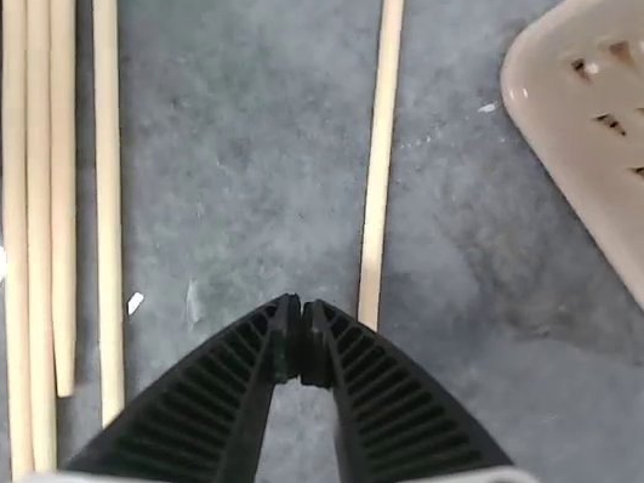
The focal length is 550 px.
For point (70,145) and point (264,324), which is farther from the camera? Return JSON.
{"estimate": "point (70,145)"}
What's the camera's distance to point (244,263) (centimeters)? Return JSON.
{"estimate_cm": 15.9}
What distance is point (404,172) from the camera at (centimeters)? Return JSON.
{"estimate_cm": 16.2}
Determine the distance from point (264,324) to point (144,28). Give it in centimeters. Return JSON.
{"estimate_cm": 8.9}
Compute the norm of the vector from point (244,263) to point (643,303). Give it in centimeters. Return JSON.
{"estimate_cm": 12.4}
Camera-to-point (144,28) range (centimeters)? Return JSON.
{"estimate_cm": 15.1}
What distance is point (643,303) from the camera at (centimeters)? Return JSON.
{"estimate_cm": 16.9}
